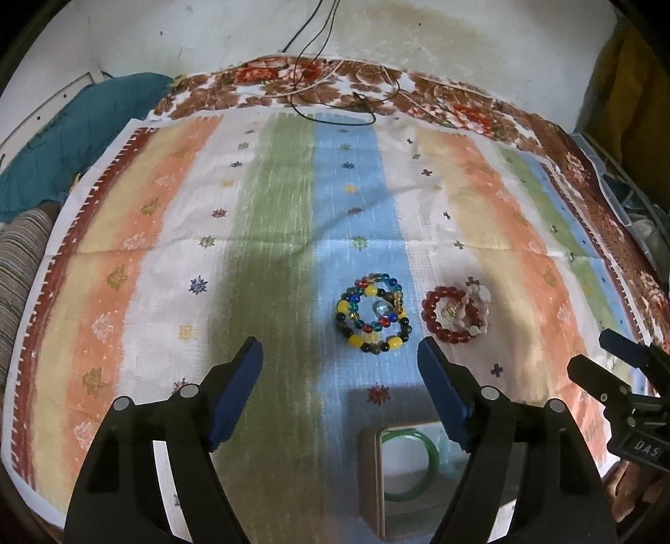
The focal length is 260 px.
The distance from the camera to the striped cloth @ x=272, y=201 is 0.340 m.
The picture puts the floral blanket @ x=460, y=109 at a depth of 0.618 m.
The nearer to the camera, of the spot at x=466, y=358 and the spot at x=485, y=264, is the spot at x=466, y=358.
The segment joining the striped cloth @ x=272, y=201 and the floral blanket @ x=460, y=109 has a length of 0.691 m.
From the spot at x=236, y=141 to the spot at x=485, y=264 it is 0.478 m.
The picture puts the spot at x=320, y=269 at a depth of 0.290 m.
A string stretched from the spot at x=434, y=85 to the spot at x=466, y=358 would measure 0.824 m.
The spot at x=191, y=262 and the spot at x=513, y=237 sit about 0.484 m from each other.
